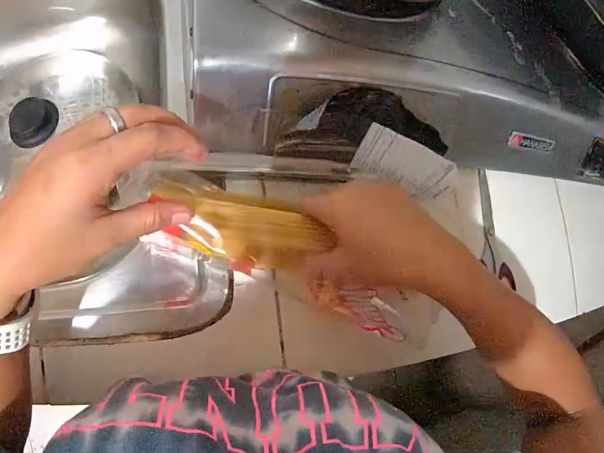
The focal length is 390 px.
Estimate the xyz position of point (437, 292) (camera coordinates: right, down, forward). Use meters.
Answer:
(0.089, 0.040, 0.237)

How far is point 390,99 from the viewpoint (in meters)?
0.308

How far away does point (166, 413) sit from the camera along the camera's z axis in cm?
16.8

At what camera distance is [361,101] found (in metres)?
0.302

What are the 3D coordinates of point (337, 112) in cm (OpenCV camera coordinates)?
(3.0, -9.2, 30.2)

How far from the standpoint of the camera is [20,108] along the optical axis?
0.355 metres

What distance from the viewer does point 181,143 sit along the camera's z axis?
18.1 centimetres

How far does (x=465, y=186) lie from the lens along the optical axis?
395 mm

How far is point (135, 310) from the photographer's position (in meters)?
0.281

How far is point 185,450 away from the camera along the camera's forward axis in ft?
0.488

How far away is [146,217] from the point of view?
183 millimetres
